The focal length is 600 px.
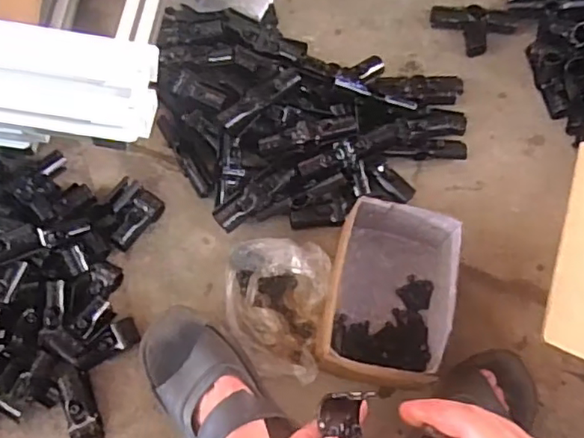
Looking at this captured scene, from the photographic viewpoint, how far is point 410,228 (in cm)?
76.0

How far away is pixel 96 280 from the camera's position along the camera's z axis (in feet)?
2.371

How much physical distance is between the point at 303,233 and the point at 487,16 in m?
0.508

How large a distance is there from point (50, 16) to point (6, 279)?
0.424 m

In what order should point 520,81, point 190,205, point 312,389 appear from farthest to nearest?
point 520,81 > point 190,205 > point 312,389

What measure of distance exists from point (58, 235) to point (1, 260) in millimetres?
81

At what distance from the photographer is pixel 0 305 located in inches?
26.45

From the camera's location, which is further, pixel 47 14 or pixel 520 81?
pixel 520 81

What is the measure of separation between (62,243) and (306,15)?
0.550 meters

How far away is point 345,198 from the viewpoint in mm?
828

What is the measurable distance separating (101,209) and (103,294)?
11.7cm

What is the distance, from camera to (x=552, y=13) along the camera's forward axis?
0.994 metres

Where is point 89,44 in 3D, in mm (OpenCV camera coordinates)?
(-237, -204, 685)

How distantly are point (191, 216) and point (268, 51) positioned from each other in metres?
0.283

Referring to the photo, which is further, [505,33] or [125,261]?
[505,33]

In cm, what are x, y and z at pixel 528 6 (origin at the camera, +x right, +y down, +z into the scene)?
(39.2, -35.4, 100.2)

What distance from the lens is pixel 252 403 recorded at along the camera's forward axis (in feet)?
2.083

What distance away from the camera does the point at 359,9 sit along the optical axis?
1018 mm

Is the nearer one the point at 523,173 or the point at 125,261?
the point at 125,261

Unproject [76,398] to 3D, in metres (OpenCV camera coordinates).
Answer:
(-0.243, 0.202, 0.671)

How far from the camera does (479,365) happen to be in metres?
0.735

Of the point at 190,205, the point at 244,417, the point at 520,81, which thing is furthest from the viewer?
the point at 520,81

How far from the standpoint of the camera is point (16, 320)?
27.00 inches
